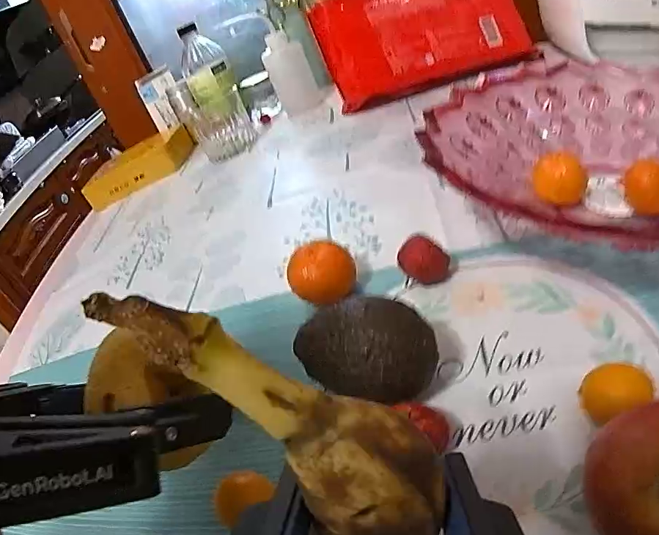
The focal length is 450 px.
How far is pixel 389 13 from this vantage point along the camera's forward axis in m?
0.502

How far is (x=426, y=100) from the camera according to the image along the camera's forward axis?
0.533 meters

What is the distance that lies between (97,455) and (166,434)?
0.040m

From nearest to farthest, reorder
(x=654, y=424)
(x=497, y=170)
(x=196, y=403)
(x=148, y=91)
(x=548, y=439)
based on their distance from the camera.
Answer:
1. (x=654, y=424)
2. (x=196, y=403)
3. (x=548, y=439)
4. (x=497, y=170)
5. (x=148, y=91)

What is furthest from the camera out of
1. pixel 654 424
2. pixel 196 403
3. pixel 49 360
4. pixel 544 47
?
pixel 544 47

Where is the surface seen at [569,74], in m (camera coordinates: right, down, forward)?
(0.213, -0.191, 0.348)

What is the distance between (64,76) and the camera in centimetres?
175.7

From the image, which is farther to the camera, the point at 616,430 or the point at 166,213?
the point at 166,213

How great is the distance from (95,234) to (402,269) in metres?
0.514

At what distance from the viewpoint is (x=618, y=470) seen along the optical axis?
0.380ft

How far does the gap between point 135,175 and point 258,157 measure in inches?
9.22

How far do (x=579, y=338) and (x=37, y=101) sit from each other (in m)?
2.357

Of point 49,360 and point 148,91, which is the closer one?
point 49,360

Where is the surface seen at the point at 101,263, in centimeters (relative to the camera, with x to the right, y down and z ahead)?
(-28.7, -1.6, 51.5)

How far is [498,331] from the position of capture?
23.9cm

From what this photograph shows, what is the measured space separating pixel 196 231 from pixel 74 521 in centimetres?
30.8

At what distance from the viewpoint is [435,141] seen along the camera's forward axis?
0.953 ft

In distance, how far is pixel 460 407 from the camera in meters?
0.211

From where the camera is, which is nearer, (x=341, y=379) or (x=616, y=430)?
(x=616, y=430)

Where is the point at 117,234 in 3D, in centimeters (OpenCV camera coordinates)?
(-28.6, -5.5, 56.1)

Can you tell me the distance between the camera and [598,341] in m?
0.209

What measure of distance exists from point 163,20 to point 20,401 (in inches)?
29.23

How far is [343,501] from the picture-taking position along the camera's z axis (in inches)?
3.32
